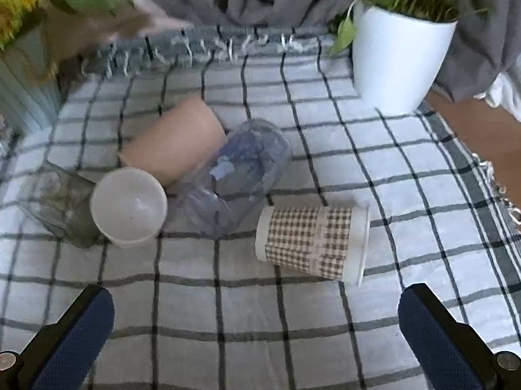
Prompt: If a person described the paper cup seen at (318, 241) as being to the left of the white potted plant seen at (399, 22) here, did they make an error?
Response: no

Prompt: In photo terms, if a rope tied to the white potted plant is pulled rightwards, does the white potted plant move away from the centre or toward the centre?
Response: away from the centre

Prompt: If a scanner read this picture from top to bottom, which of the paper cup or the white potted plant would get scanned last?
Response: the paper cup

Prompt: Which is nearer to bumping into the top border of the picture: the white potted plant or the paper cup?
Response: the white potted plant

